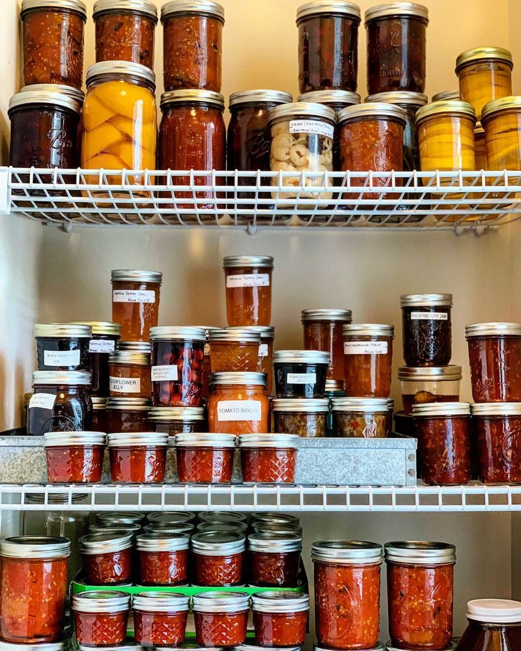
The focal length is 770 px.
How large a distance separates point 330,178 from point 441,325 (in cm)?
33

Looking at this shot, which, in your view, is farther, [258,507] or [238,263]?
[238,263]

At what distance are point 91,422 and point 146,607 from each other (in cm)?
30

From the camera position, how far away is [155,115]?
130cm

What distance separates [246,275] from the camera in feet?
4.55

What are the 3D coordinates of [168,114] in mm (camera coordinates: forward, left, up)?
(1316, 157, 360)

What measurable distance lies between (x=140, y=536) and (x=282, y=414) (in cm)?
30

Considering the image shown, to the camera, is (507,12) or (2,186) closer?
(2,186)

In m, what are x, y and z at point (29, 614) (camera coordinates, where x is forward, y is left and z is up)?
(1.13, 0.34, -0.42)

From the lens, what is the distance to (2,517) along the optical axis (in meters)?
1.29

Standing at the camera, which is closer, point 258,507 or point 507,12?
point 258,507

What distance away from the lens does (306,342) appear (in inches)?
56.3

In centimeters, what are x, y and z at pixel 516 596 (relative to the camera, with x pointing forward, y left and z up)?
(148, -49, -52)

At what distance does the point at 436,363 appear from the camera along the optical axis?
1351mm

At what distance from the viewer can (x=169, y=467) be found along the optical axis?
1.20 m

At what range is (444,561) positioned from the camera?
1.18 m

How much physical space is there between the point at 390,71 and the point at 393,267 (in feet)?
1.27

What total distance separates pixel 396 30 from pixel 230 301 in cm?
57

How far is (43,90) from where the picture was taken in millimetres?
1271

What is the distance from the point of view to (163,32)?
1.41 m

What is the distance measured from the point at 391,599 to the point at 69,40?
1085mm
